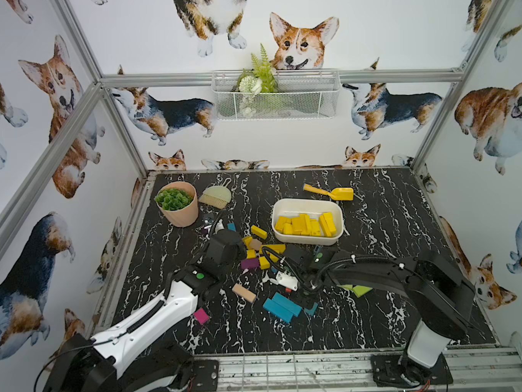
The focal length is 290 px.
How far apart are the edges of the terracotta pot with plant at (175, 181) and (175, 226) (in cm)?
16.1
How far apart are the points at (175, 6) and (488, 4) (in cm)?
88.2
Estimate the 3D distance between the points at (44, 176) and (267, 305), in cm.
67.0
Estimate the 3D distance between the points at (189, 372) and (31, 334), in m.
0.372
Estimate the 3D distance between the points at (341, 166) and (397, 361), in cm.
77.6
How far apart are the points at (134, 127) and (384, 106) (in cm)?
94.6
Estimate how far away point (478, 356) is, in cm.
79.7
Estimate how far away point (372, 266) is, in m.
0.551
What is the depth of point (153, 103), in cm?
102.9
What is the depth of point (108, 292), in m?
0.936
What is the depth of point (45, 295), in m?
0.704
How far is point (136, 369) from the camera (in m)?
0.536
